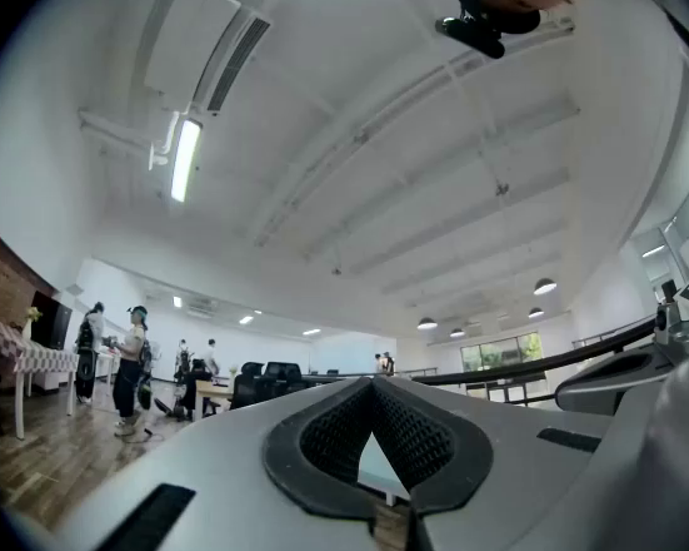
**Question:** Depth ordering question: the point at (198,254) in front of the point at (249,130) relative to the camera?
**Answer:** no

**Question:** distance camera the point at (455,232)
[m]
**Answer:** approx. 2.54 meters

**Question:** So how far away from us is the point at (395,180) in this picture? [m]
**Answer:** approx. 2.03 meters

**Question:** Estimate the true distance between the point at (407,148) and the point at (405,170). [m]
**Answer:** approx. 0.27 meters

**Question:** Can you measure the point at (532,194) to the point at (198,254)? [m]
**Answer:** approx. 4.55 meters

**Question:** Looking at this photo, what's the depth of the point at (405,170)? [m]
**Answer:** approx. 1.92 meters

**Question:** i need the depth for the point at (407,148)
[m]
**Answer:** approx. 1.69 meters

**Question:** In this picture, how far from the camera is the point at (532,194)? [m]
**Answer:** approx. 1.77 meters

